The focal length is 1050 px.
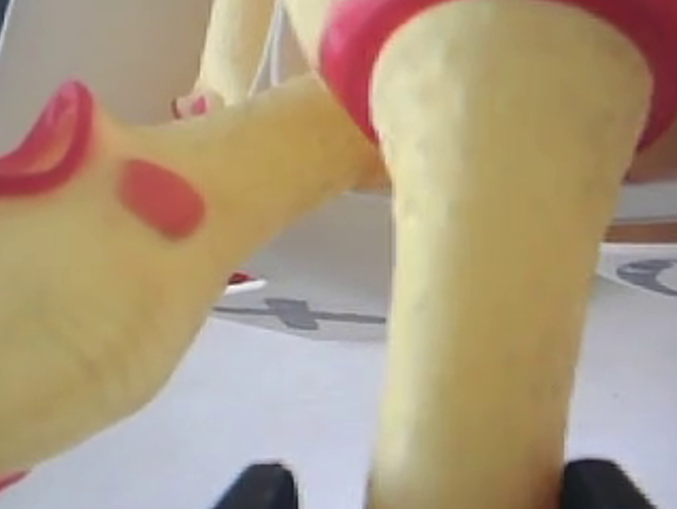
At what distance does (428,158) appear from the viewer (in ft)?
0.370

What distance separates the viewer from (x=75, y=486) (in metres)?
0.570

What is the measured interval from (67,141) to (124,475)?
39.1 centimetres

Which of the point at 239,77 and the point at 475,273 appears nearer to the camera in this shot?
the point at 475,273

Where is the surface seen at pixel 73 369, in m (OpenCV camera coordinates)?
(-0.040, 0.018, 0.166)

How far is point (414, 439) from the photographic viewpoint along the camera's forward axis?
0.343 ft

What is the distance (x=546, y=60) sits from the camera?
11.2 centimetres

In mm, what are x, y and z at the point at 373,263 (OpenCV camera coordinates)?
(10, 2, 292)

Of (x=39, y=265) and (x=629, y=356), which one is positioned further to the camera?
(x=629, y=356)

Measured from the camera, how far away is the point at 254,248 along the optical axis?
0.623 ft

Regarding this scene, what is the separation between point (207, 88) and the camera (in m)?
0.384

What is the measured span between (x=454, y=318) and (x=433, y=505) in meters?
0.019

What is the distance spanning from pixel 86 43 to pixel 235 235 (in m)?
0.253

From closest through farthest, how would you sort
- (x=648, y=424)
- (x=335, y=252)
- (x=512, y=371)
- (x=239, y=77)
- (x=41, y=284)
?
(x=512, y=371)
(x=41, y=284)
(x=335, y=252)
(x=648, y=424)
(x=239, y=77)

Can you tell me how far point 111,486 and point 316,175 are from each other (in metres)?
0.385

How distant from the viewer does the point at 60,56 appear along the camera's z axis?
0.405m

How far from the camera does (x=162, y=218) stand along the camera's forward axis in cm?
17.4

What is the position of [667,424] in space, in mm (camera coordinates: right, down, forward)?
(98, 51, 308)

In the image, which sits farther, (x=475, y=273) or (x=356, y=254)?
(x=356, y=254)

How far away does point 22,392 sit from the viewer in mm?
164

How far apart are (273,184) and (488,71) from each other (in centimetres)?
8.1

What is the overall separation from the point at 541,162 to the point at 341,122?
0.301 ft

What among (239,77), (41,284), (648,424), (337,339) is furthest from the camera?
(337,339)
